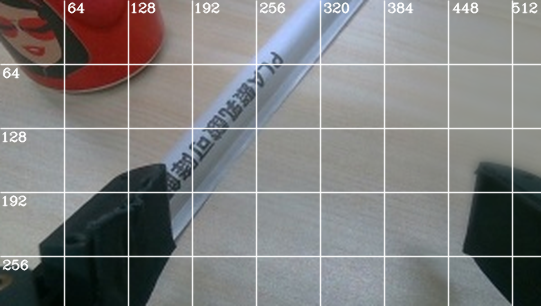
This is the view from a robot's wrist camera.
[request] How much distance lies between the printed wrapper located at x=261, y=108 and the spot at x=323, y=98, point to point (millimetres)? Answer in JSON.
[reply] {"answer_mm": 25}
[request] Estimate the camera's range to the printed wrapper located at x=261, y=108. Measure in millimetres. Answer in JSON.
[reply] {"answer_mm": 141}
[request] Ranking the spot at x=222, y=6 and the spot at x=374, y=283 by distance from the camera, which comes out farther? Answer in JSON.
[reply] {"answer": "spot at x=222, y=6"}
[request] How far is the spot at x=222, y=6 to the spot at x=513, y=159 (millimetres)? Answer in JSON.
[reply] {"answer_mm": 134}
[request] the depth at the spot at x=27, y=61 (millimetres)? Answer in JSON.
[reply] {"answer_mm": 136}
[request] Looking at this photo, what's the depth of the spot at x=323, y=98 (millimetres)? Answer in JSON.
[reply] {"answer_mm": 149}
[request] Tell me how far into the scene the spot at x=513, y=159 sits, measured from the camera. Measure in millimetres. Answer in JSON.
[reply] {"answer_mm": 133}
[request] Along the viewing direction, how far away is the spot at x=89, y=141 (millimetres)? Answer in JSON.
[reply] {"answer_mm": 141}
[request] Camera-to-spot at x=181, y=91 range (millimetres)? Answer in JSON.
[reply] {"answer_mm": 152}
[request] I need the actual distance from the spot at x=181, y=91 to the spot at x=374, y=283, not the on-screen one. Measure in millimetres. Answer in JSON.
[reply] {"answer_mm": 98}
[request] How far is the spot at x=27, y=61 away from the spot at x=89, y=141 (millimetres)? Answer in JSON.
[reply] {"answer_mm": 33}
